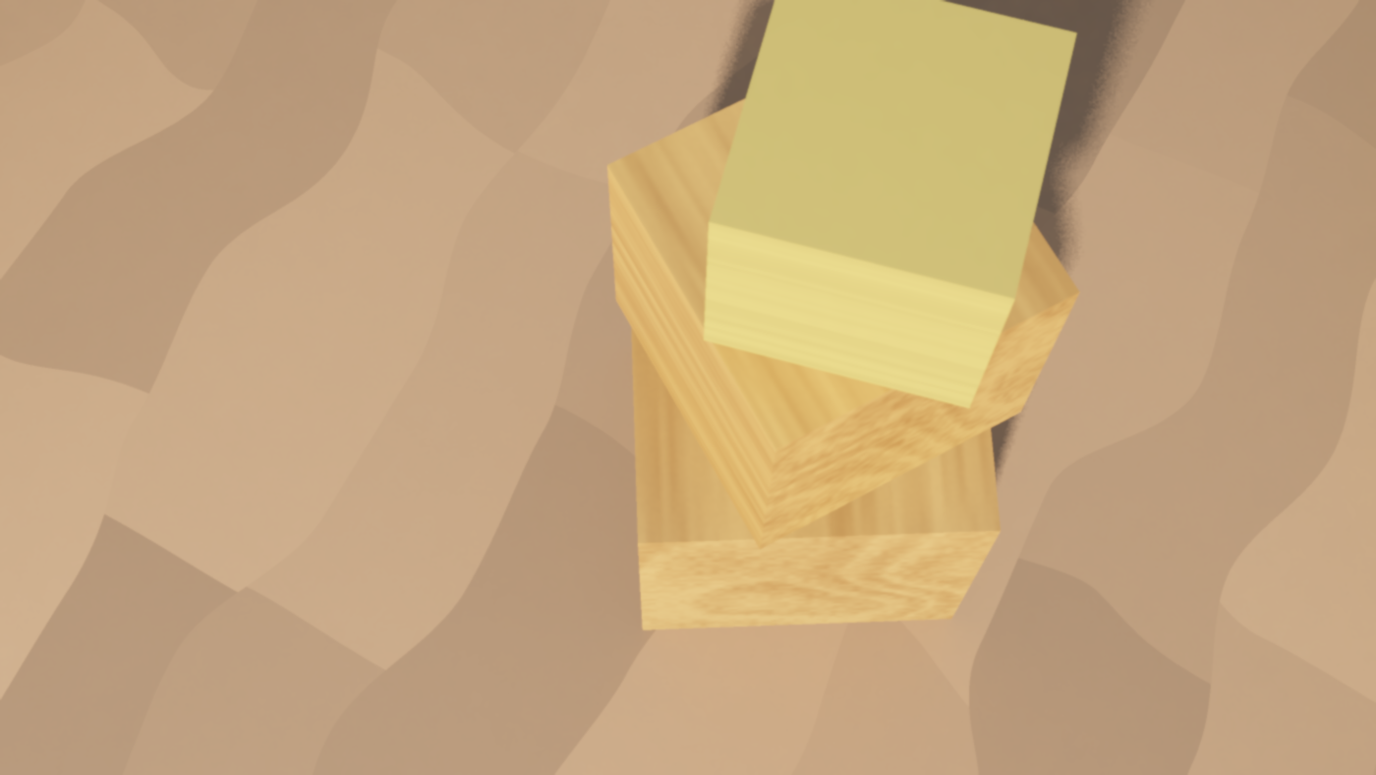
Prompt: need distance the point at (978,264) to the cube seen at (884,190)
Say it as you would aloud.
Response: one centimetre

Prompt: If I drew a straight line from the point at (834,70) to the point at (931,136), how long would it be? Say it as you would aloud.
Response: one centimetre

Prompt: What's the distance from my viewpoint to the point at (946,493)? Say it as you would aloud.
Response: twenty-four centimetres

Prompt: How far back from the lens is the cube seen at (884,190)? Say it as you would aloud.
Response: eighteen centimetres

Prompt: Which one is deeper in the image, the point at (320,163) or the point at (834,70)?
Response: the point at (320,163)

